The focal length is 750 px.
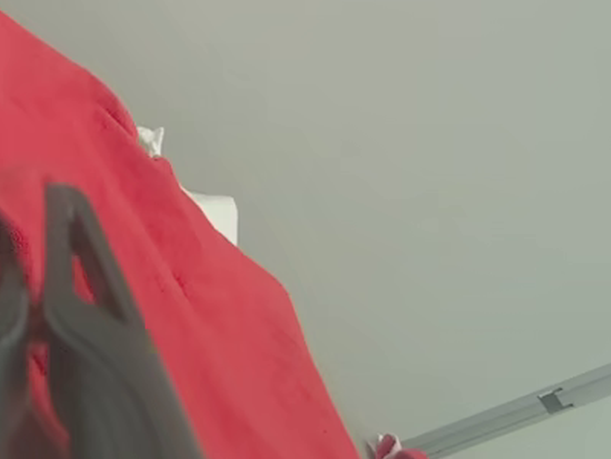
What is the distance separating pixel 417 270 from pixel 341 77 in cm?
33.0

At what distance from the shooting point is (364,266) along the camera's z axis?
107.4 cm

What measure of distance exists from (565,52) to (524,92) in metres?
0.057

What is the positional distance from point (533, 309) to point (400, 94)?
1.413 feet

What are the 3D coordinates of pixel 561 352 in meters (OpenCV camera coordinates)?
(0.337, 0.164, 1.269)

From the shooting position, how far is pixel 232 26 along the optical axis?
784 mm

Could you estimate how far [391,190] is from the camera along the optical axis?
0.988 meters

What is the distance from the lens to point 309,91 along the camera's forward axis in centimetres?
86.2

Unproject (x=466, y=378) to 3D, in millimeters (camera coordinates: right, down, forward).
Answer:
(214, 209, 1277)

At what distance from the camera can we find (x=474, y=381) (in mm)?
1285

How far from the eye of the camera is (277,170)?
0.932 metres

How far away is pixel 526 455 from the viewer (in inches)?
52.37

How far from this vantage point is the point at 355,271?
1.076m

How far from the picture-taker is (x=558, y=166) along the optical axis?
3.321ft

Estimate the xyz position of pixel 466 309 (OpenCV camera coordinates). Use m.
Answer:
(0.200, 0.102, 1.169)
